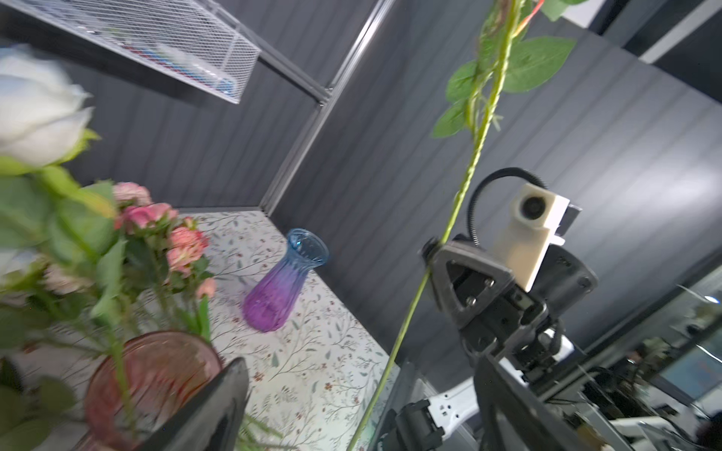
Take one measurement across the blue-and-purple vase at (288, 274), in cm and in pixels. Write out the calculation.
True size: about 23.4 cm
Edges: (253, 328), (315, 235)
Apparent size = sqrt((315 - 253)^2 + (328 - 235)^2) = 112 px
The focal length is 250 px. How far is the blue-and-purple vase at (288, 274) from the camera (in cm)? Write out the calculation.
Depth = focal length * true size / apparent size = 250 * 23.4 / 112 = 52.2 cm
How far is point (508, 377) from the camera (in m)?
0.079
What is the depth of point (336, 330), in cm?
72.7
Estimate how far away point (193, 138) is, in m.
0.623
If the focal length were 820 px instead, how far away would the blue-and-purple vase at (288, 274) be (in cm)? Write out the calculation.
Depth = focal length * true size / apparent size = 820 * 23.4 / 112 = 171.3 cm
